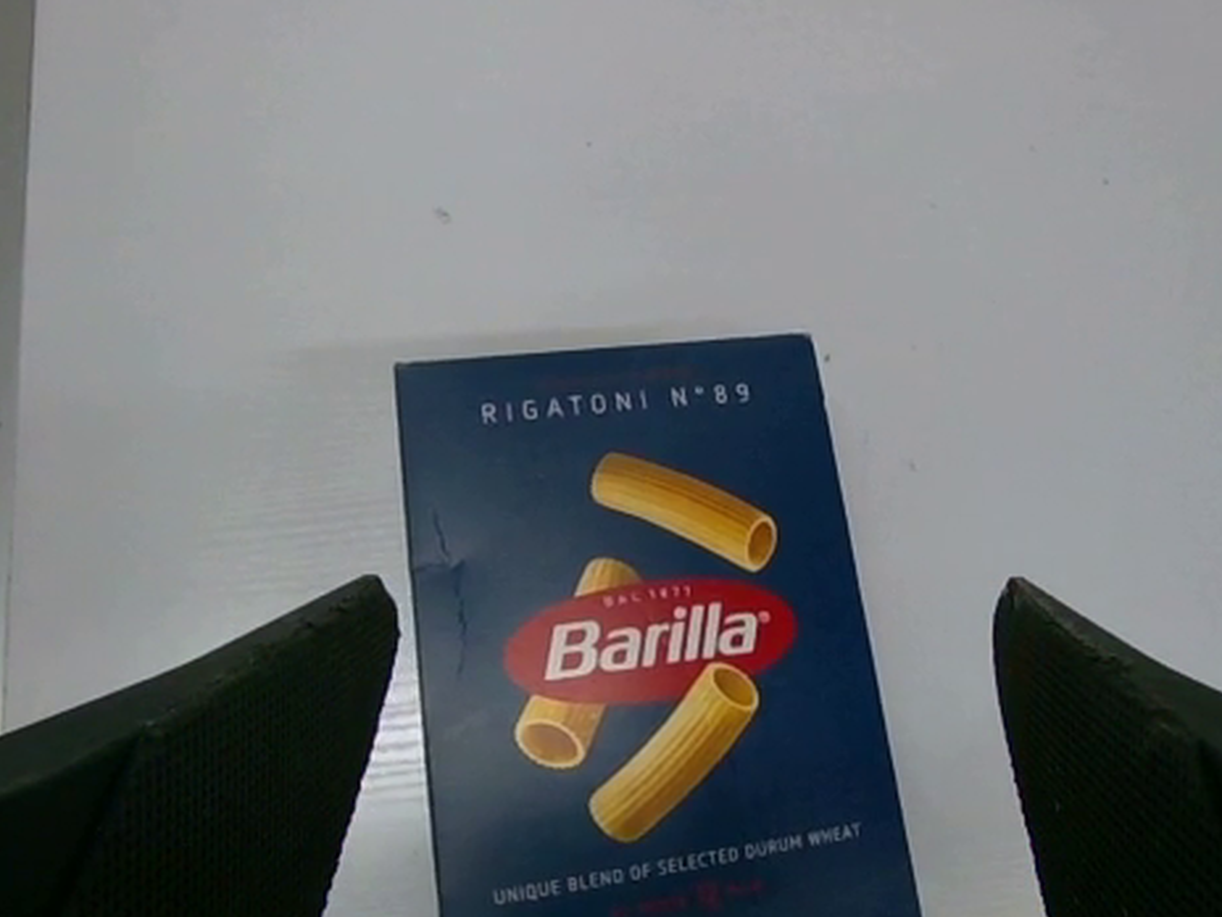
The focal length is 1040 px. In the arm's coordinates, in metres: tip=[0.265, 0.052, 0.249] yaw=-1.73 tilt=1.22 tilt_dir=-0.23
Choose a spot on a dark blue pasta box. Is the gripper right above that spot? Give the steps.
Dark blue pasta box: at (662, 770)
Where the gripper would land: (609, 712)
Gap right in the picture ≈ 0.017 m
Gap up in the picture ≈ -0.016 m
Picture right, in the arm's axes = (cos(yaw), sin(yaw)) = (cos(-1.73), sin(-1.73)) = (-0.159, -0.987)
Picture up, in the arm's axes = (-sin(yaw), cos(yaw)) = (0.987, -0.159)
Move = gap right × picture right + gap up × picture up = 0.017 × (-0.159, -0.987) + (-0.016) × (0.987, -0.159) = (-0.018, -0.014) m
Goal = tip + move = (0.265, 0.052) + (-0.018, -0.014) = (0.247, 0.038) m
Distance to move = √((-0.018)² + (-0.014)²) = 0.023 m
Lined up (within 0.02 m)? 0.023 ≥ 0.02, so no
